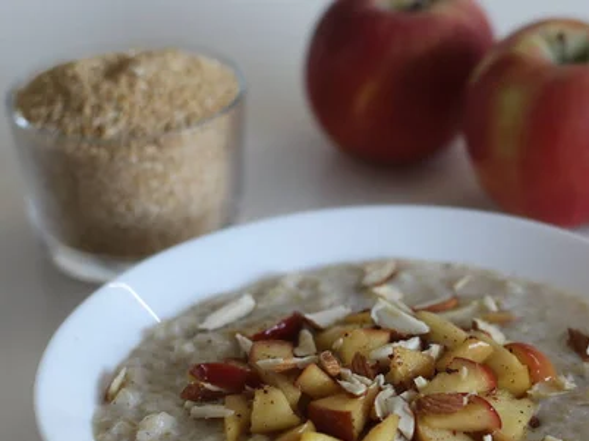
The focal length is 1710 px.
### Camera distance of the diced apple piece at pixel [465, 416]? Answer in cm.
45.3cm

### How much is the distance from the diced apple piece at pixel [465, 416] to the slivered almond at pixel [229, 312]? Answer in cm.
9.3cm

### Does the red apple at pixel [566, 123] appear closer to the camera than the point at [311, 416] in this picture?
No

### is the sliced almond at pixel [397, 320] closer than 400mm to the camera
No

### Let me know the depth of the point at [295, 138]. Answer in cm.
67.1cm

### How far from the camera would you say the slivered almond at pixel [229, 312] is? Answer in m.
0.509m

